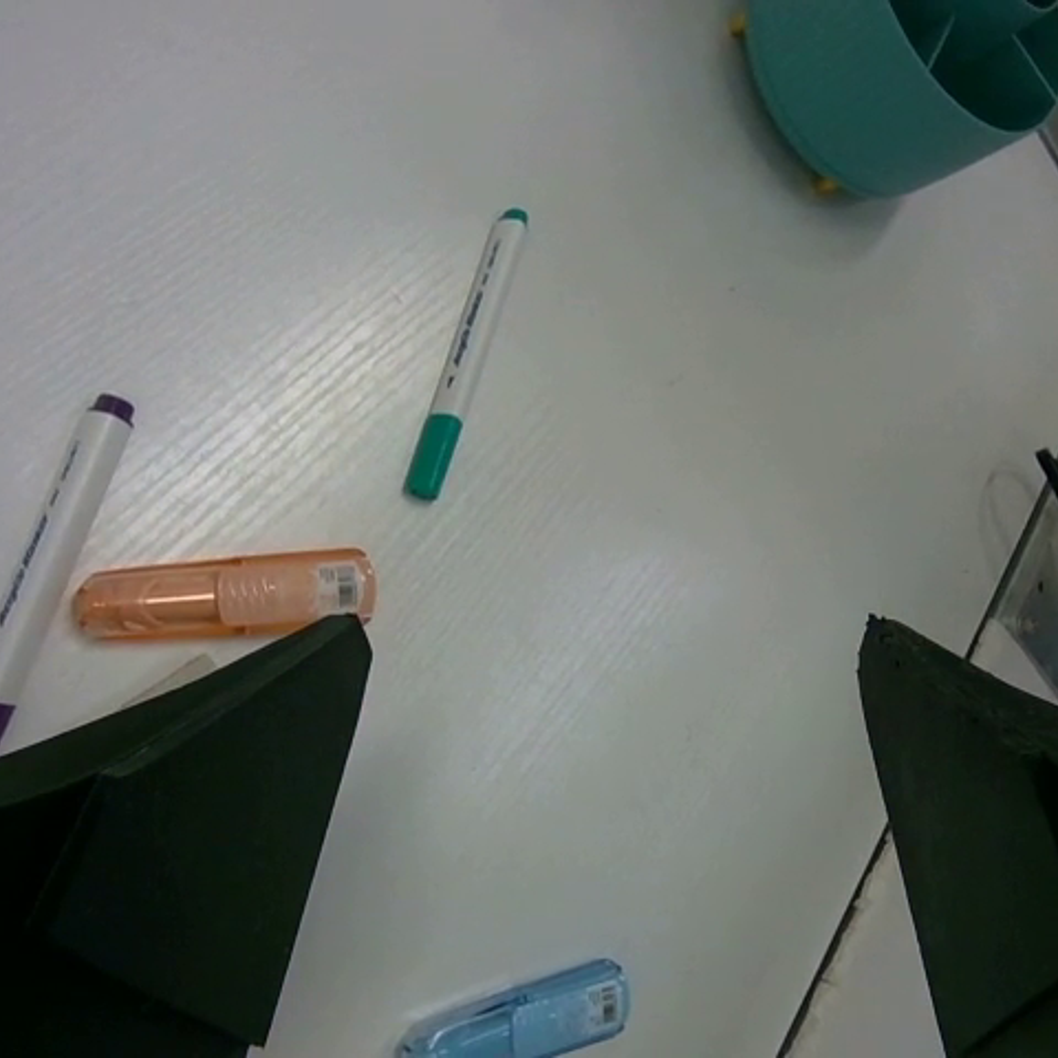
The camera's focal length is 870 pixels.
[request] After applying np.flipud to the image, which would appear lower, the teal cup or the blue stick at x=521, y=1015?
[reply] the teal cup
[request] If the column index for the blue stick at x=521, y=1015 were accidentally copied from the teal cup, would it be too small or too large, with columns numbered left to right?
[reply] too large
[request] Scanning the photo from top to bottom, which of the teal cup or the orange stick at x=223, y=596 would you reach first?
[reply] the teal cup
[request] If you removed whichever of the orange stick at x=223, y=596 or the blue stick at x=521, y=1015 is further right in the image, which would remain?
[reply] the orange stick
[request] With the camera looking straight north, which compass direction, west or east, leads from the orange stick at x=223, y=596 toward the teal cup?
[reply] east
